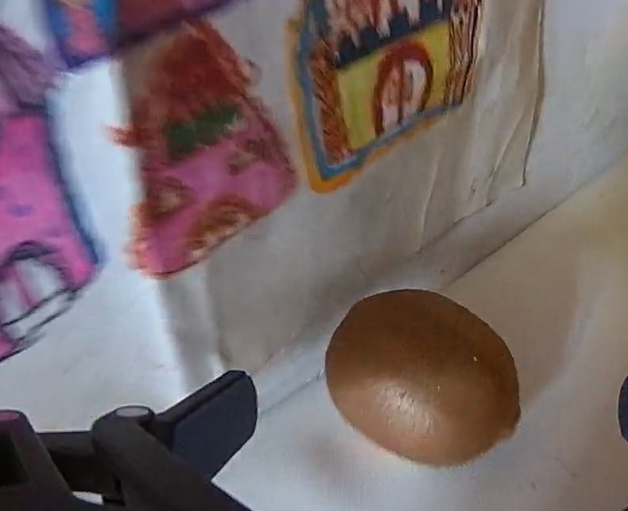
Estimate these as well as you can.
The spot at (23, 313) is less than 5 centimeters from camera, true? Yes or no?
no
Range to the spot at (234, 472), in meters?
0.188 meters
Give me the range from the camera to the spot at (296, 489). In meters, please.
0.181 meters
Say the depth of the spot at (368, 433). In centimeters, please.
17.6 centimeters
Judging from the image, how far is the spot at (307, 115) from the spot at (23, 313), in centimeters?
9.1 centimeters
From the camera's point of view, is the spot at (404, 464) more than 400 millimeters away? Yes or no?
no
